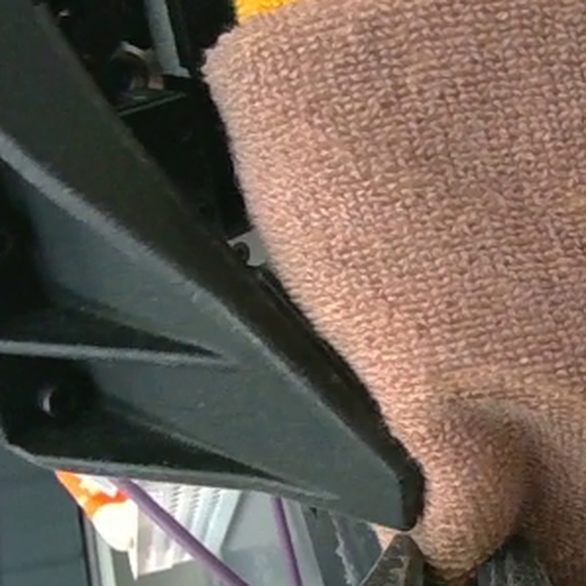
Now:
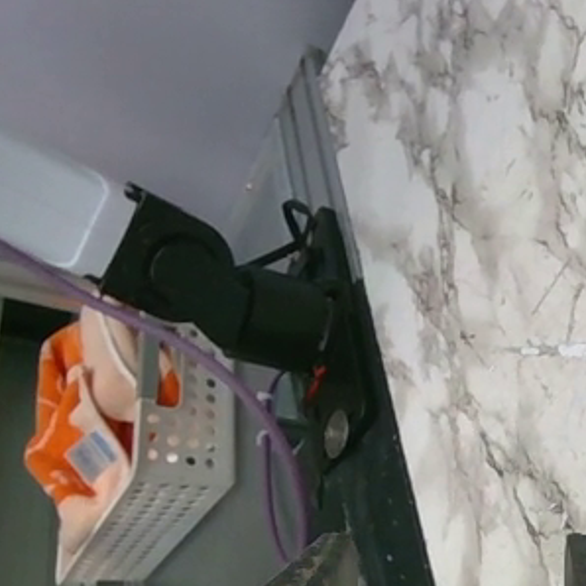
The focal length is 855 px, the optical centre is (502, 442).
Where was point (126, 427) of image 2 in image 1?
hidden
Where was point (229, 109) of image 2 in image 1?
hidden
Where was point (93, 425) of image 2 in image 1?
hidden
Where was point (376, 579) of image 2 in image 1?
out of view
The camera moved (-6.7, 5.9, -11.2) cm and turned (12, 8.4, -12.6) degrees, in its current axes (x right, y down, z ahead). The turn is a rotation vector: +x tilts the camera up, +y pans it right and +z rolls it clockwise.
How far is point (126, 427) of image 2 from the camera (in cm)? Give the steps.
Same point in image 1: hidden, so can't triangulate
Depth ≈ 69.4 cm
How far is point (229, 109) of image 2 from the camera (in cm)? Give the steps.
Same point in image 1: hidden, so can't triangulate
Depth ≈ 74.4 cm
